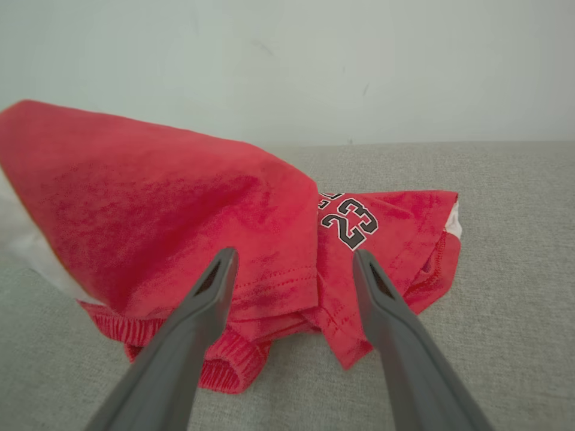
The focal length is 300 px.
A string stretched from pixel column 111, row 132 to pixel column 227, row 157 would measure 4.8 cm.
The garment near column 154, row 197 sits 12.2 cm from the camera.
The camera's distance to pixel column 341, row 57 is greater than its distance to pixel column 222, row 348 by 30.2 cm.
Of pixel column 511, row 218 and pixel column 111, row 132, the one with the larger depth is pixel column 511, row 218.
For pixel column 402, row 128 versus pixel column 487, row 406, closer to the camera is pixel column 487, row 406.
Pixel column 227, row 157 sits 13.8 cm from the camera.
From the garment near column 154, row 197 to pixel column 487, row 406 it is 17.1 cm.
